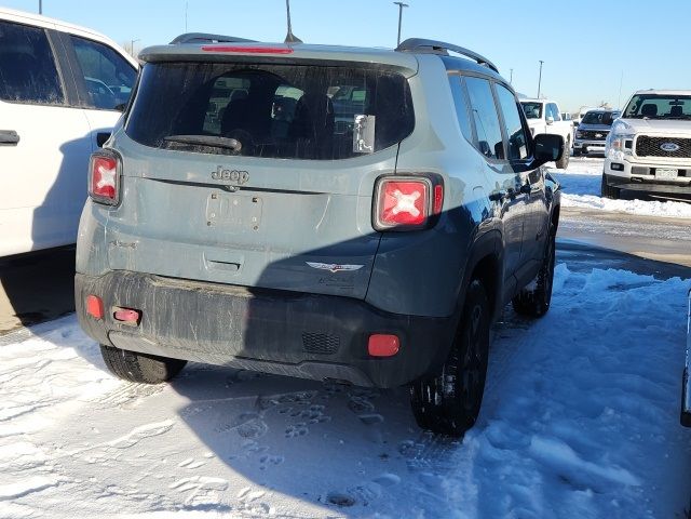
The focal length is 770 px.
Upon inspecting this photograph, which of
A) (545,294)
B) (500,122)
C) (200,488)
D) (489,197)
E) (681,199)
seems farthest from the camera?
(681,199)

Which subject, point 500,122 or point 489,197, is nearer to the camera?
point 489,197

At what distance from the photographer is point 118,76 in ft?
20.4

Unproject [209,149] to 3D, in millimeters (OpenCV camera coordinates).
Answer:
(-591, -478, 3379)

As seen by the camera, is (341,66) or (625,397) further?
(625,397)

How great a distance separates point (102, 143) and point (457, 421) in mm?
3409

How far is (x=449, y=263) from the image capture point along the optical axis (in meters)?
3.25

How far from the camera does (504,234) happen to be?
163 inches

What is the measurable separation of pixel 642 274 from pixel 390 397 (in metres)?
4.63

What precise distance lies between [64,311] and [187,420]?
2341 mm

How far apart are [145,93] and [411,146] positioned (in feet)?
4.23

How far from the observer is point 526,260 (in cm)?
507

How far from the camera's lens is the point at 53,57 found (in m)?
5.49

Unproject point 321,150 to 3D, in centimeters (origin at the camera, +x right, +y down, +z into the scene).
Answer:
(-10, -45, 324)

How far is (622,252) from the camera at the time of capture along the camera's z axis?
9.27 meters

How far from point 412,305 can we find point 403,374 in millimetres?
295

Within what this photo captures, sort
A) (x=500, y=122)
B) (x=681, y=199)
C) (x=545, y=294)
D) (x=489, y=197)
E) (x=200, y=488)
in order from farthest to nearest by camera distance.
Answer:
(x=681, y=199), (x=545, y=294), (x=500, y=122), (x=489, y=197), (x=200, y=488)

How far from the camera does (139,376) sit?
4141 millimetres

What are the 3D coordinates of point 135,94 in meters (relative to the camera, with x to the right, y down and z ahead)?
(-0.99, -0.78, 3.66)

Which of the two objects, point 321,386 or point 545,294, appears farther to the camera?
point 545,294

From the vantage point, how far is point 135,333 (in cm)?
340

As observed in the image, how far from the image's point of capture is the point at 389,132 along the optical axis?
10.7 ft

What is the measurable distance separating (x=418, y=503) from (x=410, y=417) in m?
0.93
